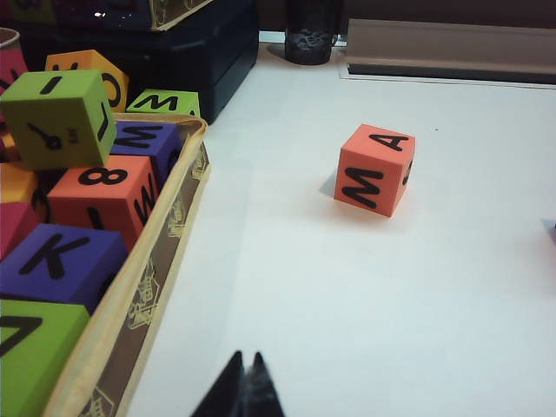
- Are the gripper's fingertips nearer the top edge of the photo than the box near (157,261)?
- No.
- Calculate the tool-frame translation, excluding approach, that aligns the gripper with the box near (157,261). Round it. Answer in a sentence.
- You'd move 7 cm to the left and 7 cm down.
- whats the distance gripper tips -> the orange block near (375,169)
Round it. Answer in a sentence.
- It measures 24 cm.
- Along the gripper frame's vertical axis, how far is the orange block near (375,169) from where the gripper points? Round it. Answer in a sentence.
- Go 4 cm down.
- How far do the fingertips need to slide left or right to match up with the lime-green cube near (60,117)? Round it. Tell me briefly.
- Maybe 14 cm to the left.
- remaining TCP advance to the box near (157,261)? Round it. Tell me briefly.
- Looks like 13 cm.
